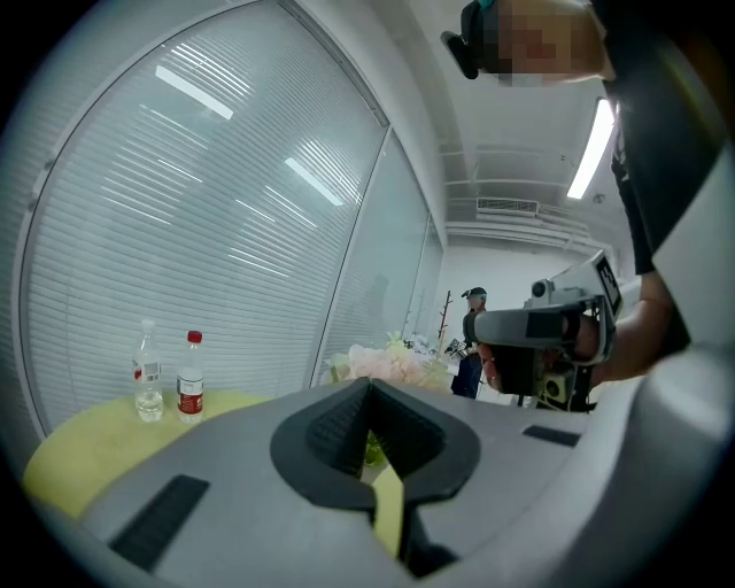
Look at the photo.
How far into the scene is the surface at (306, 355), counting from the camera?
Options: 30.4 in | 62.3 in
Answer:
30.4 in
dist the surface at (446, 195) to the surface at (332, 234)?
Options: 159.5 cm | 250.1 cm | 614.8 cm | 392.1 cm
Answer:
250.1 cm
